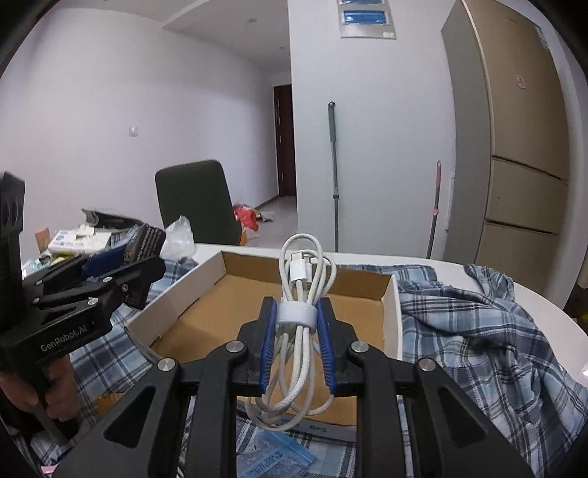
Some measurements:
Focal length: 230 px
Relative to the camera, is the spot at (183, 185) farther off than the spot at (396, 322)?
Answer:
Yep.
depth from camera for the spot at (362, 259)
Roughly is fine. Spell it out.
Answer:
Fifteen inches.
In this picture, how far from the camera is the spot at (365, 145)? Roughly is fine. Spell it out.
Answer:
Forty-four inches.
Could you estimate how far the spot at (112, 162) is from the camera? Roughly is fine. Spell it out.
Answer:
Forty-seven inches.
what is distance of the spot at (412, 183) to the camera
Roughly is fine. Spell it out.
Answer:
Forty-four inches.
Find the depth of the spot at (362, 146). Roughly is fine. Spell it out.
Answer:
Forty-four inches.
